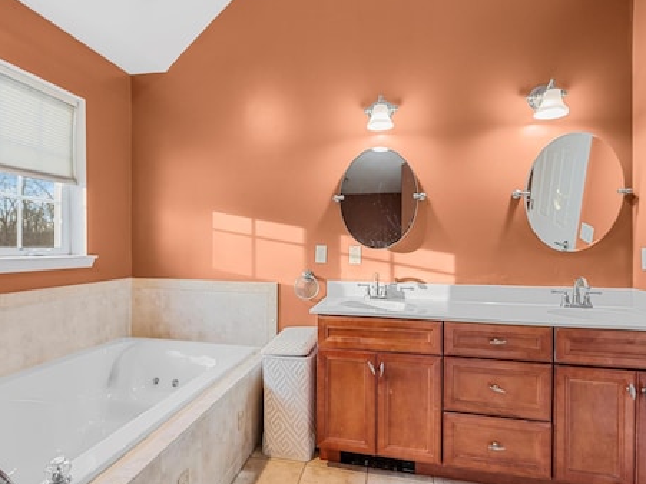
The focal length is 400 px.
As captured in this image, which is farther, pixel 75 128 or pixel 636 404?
pixel 75 128

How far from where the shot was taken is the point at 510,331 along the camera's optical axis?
6.20 ft

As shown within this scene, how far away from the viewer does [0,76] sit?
1.93 meters

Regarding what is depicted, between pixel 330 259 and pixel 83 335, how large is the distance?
5.26 ft

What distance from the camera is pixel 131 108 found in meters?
2.87

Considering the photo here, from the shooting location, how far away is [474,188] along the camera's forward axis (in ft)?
8.01

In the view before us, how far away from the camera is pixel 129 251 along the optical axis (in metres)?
2.87

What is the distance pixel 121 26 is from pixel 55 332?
6.22 ft

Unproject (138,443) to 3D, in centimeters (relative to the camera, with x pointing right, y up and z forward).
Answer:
(-64, -70, 134)

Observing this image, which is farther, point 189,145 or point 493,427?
point 189,145

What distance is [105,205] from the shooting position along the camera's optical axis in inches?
103

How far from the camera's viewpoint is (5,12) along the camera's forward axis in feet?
6.27

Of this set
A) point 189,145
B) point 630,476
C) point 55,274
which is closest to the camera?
point 630,476

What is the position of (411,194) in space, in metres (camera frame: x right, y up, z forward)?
(0.53, 0.29, 2.50)

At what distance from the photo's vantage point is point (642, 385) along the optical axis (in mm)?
1755

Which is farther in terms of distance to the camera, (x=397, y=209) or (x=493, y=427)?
(x=397, y=209)

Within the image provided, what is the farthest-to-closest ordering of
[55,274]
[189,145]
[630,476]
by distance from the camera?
1. [189,145]
2. [55,274]
3. [630,476]

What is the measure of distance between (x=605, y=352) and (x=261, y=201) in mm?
2001

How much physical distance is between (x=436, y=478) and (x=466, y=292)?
100cm

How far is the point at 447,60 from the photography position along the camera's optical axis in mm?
2477

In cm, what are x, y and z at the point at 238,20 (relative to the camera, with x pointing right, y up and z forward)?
(-58, 150, 270)

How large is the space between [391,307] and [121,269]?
1898 millimetres

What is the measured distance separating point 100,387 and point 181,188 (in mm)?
1390
